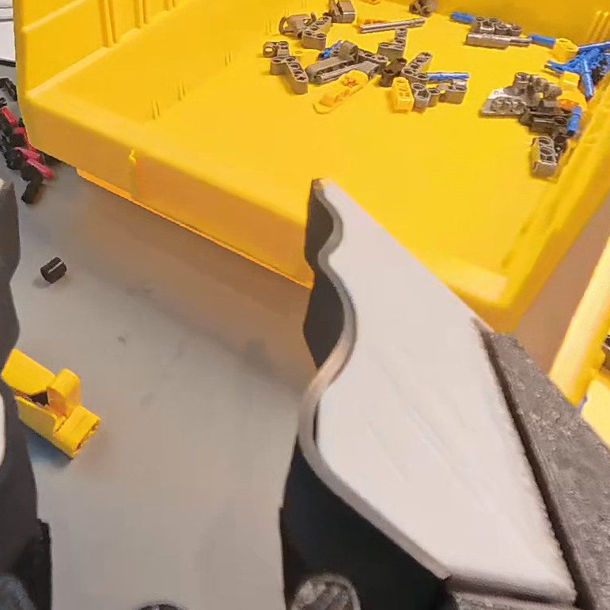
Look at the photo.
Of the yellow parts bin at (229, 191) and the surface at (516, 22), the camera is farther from the surface at (516, 22).
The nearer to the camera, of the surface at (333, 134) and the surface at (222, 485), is the surface at (222, 485).
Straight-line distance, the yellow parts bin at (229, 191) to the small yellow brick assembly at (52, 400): 91 mm.
